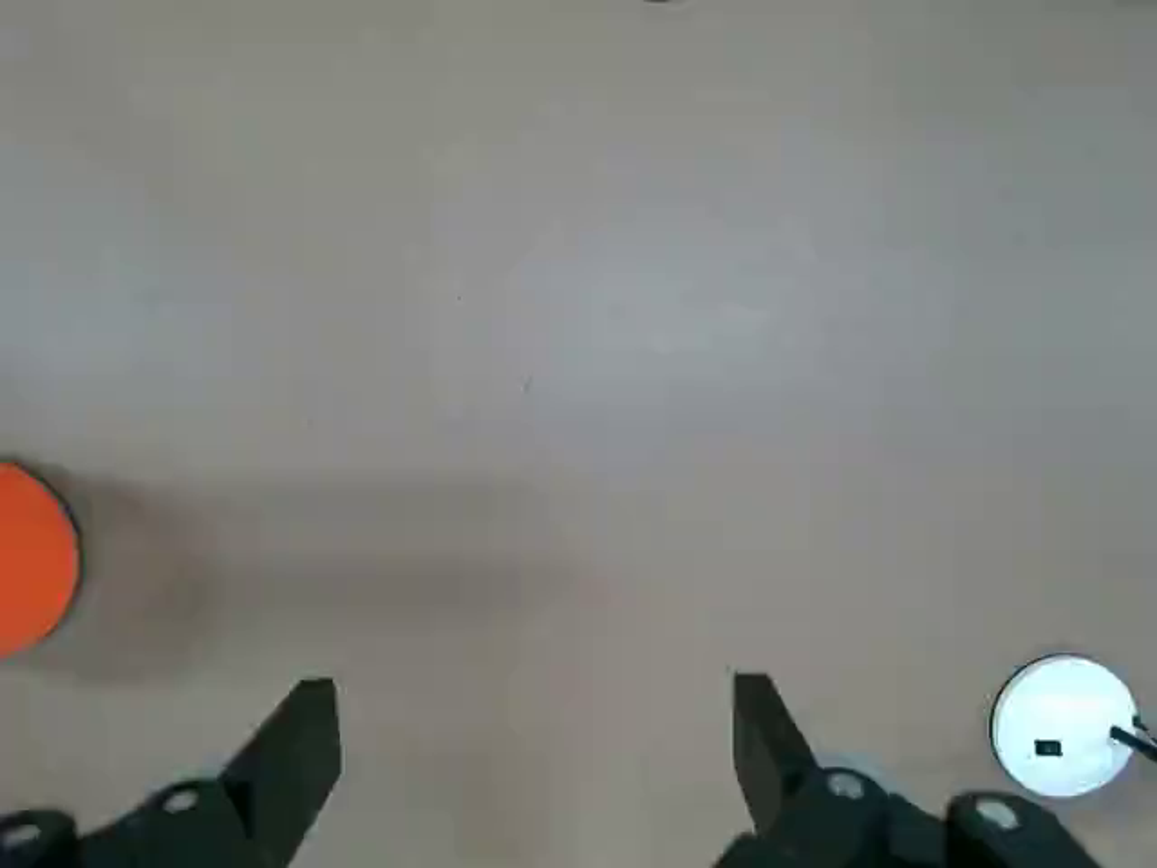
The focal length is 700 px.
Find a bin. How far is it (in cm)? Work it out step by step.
Pixel: (33, 554)
Opposite edges: (41, 481), (41, 641)
Apparent size = 641 - 481 = 160 px
True size: about 14.4 cm
Distance from the camera = focal length * true size / apparent size = 700 * 14.4 / 160 = 63.0 cm
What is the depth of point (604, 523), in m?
0.644
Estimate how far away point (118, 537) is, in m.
0.630
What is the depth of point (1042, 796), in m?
0.681
